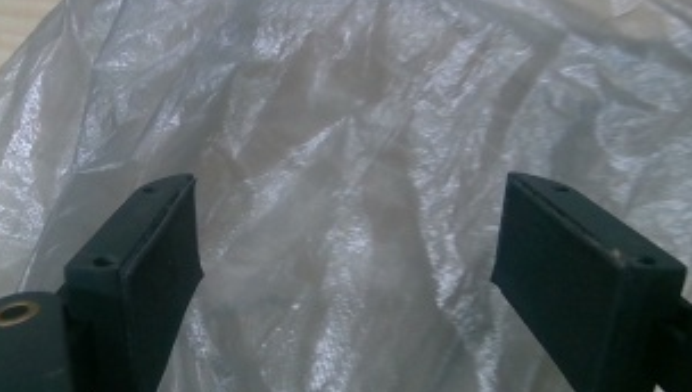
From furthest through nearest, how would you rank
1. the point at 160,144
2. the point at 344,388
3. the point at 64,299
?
the point at 160,144 > the point at 344,388 > the point at 64,299

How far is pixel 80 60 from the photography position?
0.559ft

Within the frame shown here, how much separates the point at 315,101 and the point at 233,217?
4.6cm

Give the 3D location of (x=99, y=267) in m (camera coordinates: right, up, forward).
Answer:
(-0.033, -0.010, 0.065)

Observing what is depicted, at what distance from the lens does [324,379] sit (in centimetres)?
12.0

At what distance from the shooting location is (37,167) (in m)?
0.149

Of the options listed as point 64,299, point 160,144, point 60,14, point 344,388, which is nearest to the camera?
point 64,299

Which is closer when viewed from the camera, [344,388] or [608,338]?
[608,338]

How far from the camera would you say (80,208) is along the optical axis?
14.3 cm

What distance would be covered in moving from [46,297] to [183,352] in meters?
0.063

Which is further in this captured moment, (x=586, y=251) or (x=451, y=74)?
(x=451, y=74)

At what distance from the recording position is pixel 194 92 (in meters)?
0.161

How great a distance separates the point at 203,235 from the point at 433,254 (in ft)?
0.208

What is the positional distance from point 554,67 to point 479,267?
0.073 meters

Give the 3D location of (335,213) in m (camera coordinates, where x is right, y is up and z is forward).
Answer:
(-0.003, -0.005, 0.140)

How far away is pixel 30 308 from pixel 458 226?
0.103m

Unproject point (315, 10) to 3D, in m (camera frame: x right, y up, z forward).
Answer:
(-0.011, 0.068, 0.176)

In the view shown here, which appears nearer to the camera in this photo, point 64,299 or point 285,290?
point 64,299

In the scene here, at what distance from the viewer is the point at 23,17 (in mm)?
183

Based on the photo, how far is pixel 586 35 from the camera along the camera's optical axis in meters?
0.166

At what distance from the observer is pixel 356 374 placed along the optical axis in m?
0.120

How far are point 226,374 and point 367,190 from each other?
6.1 cm

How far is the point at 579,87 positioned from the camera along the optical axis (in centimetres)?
15.6
